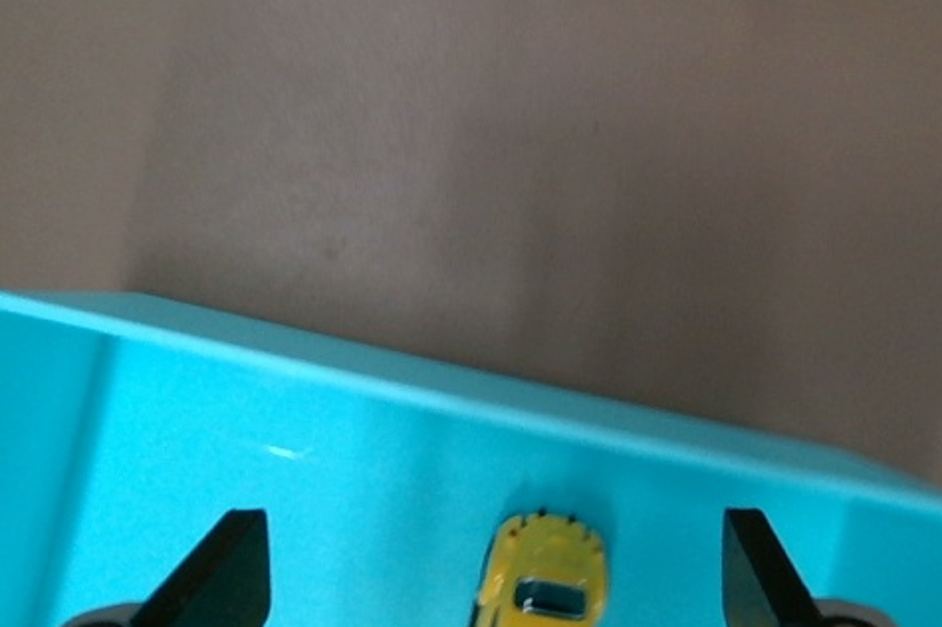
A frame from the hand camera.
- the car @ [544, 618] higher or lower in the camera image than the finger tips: lower
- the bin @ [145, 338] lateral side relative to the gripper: left
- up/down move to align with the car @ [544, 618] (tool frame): down 7 centimetres
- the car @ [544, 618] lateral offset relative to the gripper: right 1 centimetre
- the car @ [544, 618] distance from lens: 25 centimetres
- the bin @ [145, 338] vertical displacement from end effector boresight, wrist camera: up 3 centimetres
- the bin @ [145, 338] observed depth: 19 centimetres
